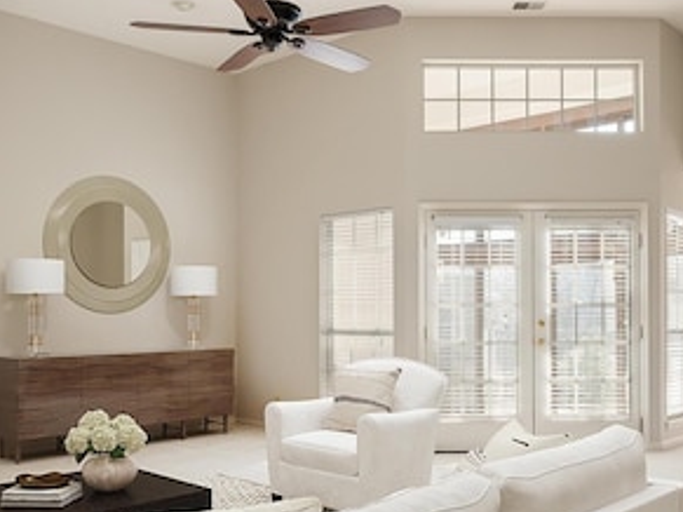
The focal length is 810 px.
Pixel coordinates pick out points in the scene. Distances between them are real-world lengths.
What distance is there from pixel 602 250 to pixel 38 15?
15.9 feet

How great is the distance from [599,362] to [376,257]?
2.00 m

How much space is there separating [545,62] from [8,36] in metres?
4.23

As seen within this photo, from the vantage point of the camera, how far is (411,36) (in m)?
6.62

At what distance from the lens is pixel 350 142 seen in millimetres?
6977

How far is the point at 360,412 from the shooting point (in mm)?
4714

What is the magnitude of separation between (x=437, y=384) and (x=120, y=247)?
3.45m

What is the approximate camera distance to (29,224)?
656 cm

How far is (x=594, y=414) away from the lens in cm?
644

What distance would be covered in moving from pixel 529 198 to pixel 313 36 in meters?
3.05

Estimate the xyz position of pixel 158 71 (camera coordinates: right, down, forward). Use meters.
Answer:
(-1.64, -1.64, 7.49)

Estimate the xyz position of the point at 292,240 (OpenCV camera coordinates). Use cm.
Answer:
(-45, -13, 746)

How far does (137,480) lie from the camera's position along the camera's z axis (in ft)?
12.2

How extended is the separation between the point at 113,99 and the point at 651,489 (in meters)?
5.90

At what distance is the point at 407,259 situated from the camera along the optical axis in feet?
21.3

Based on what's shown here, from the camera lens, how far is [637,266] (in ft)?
21.4

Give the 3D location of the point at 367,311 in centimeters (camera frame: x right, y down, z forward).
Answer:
(22, 47, 684)

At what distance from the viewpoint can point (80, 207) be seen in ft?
22.5
